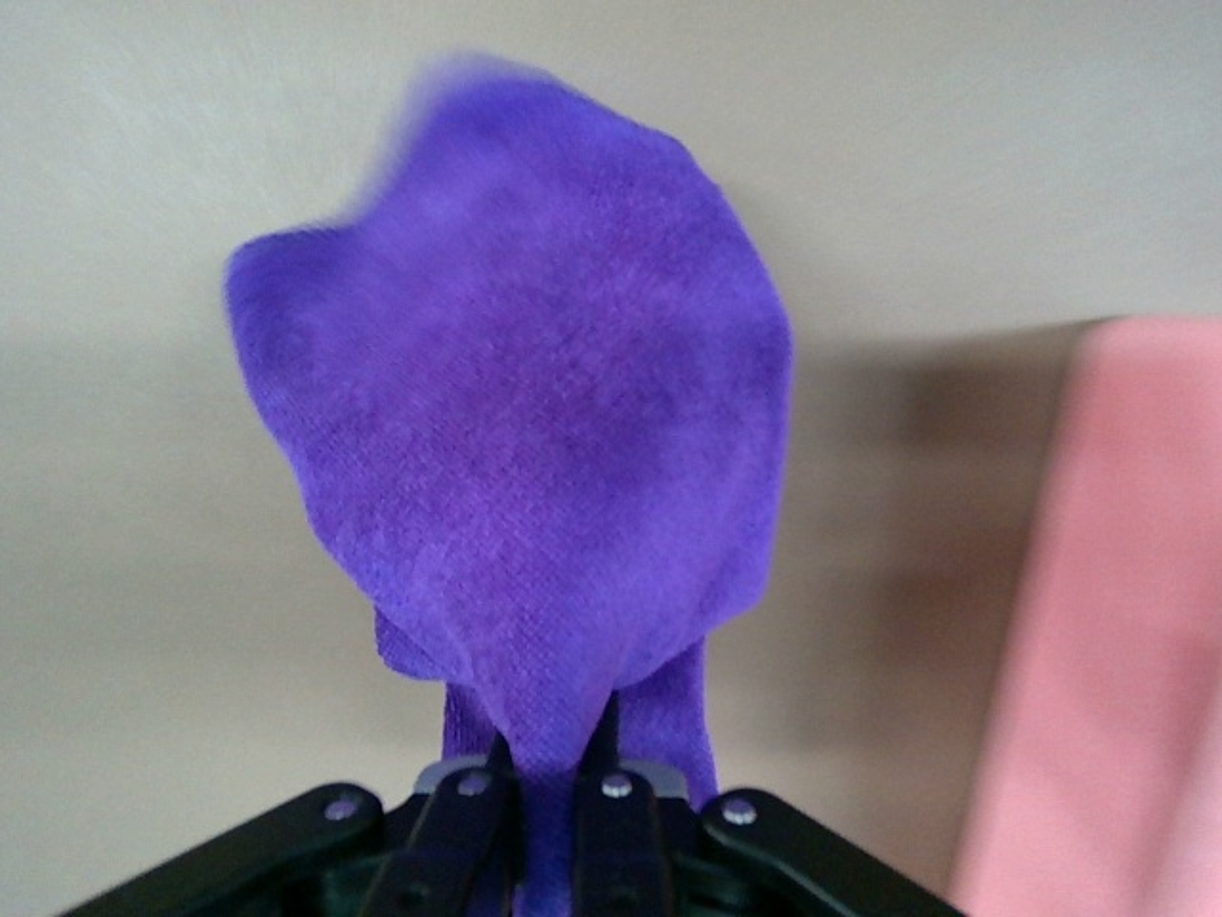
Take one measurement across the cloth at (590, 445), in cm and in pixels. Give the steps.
True span ≈ 12.5 cm
Edge pixels: (354, 578), (787, 335)
Apparent span = √((787 − 354)² + (578 − 335)²) = 497 px
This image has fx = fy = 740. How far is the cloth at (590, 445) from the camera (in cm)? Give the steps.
Depth = focal length × true span / apparent span = 740 × 12.5 / 497 = 18.6 cm
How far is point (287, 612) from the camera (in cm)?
26.5
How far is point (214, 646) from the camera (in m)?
0.269
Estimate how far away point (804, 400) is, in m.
0.247
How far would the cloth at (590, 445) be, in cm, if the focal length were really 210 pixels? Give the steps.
Depth = focal length × true span / apparent span = 210 × 12.5 / 497 = 5.3 cm
